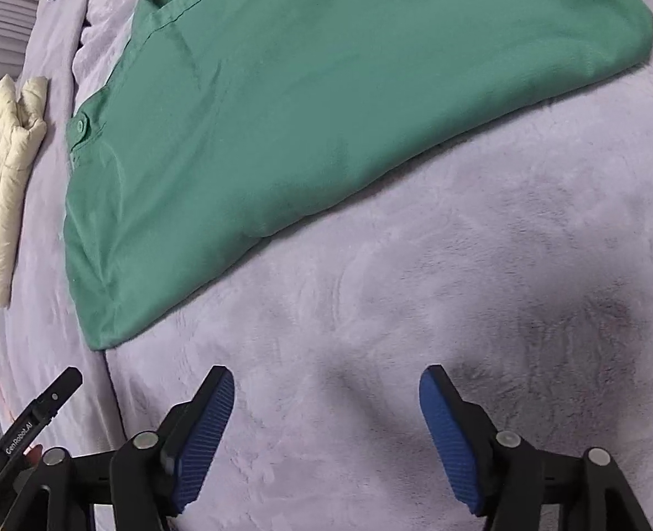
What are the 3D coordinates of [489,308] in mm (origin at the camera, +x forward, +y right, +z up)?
(134, 71, -18)

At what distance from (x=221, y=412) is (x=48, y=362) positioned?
0.471 m

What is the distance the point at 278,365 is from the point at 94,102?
1.190 feet

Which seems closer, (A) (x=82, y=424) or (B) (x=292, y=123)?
(B) (x=292, y=123)

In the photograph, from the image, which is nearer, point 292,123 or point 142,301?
point 292,123

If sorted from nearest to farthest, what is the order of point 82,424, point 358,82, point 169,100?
point 358,82 < point 169,100 < point 82,424

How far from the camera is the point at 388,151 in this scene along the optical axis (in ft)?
0.484

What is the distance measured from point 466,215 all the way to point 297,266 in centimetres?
9.3

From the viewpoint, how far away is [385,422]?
15.6cm

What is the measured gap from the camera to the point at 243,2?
20.6cm

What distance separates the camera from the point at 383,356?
0.520 ft

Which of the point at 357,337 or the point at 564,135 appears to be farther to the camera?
the point at 357,337

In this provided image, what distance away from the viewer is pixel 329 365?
17.3 cm

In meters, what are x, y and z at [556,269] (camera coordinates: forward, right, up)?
(0.119, 0.096, 0.000)

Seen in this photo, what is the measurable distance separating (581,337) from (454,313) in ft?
0.198

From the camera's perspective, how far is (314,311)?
17.9 centimetres

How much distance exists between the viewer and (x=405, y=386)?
15.2 centimetres

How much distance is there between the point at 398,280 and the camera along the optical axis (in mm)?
157

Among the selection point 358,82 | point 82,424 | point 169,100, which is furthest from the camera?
point 82,424

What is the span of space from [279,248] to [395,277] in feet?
0.230

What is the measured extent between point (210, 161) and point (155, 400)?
20.6cm

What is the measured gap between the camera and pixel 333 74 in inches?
6.60

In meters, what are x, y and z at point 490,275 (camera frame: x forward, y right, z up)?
(0.135, 0.071, -0.003)
